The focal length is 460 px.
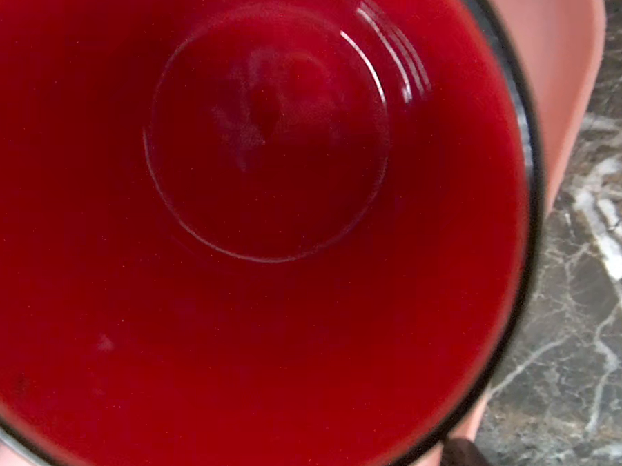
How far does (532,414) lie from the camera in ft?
0.588

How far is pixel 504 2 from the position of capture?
0.417 ft

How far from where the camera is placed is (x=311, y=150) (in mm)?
135

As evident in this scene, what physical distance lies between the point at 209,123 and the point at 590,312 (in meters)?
0.142

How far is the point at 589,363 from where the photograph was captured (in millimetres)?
172

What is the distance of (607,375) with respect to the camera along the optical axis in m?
0.173

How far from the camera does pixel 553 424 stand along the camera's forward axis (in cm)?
18.1

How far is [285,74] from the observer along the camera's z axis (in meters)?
0.128

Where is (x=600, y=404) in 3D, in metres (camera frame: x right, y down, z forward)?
(0.107, 0.059, 0.178)

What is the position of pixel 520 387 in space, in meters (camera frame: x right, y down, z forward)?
(0.077, 0.052, 0.175)

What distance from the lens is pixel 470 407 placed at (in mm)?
65

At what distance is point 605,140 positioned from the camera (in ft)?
0.476

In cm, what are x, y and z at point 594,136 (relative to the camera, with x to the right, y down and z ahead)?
(8.9, -2.9, 14.5)
